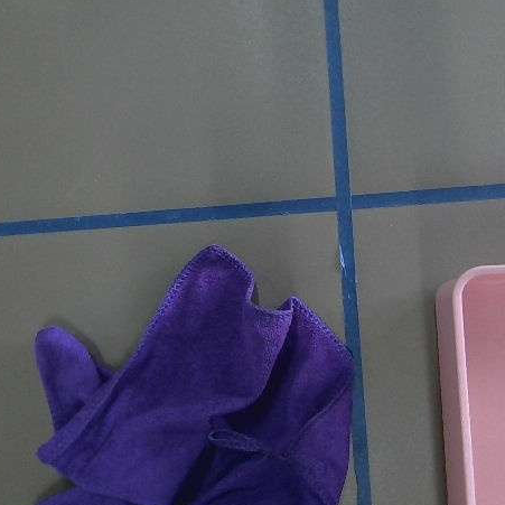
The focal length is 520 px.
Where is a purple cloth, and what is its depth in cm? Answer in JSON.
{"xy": [224, 417], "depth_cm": 34.7}
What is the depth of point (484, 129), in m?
0.351
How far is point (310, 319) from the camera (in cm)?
35.1
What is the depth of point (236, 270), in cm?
36.1
